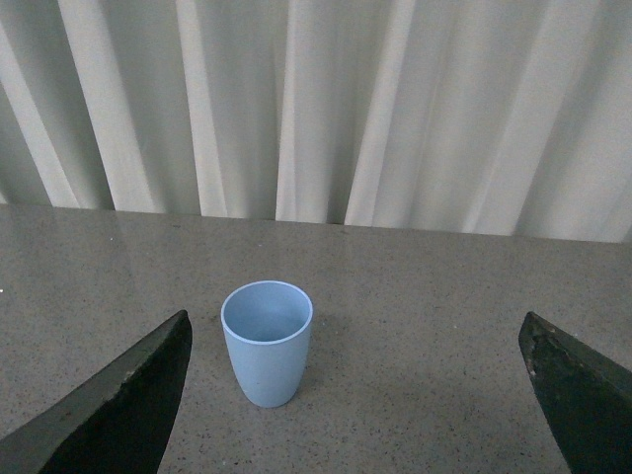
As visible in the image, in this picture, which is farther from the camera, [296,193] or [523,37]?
[296,193]

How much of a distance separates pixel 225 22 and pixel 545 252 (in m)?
0.59

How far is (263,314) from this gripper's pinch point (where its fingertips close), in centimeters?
29.7

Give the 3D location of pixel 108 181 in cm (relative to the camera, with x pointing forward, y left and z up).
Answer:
(67.6, 35.8, 10.6)

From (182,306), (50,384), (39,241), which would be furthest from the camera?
(39,241)

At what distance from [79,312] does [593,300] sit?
0.67 m

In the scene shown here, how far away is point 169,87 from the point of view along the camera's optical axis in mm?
595

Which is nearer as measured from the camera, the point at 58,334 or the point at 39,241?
the point at 58,334

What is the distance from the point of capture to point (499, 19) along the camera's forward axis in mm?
501

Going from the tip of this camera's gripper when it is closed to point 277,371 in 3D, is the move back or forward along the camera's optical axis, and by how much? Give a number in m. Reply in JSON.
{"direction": "forward", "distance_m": 0.232}

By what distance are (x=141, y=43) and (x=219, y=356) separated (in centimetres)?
45.2

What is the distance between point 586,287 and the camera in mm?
549

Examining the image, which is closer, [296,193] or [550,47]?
[550,47]

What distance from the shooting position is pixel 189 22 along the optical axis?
1.667 ft

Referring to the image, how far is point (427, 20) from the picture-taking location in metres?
0.50

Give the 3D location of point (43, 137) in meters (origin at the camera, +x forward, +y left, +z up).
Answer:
(0.620, 0.431, 0.167)

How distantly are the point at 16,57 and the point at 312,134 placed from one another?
0.43 metres

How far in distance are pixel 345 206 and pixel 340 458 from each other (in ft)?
1.42

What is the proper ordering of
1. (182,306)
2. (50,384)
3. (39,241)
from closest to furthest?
(50,384) → (182,306) → (39,241)

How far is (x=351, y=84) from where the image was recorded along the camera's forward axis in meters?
0.58

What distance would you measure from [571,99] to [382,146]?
0.27 meters

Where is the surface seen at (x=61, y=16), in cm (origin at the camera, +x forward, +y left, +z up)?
(52.0, 33.8, 30.2)

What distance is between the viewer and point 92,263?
57.5 centimetres

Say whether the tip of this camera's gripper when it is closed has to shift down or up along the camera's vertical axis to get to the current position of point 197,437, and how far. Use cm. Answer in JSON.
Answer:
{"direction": "down", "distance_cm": 15.1}

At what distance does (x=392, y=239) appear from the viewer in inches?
25.73

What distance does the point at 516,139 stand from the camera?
574 mm

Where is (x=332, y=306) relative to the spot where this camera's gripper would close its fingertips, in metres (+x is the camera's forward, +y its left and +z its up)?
(0.403, -0.012, -0.060)
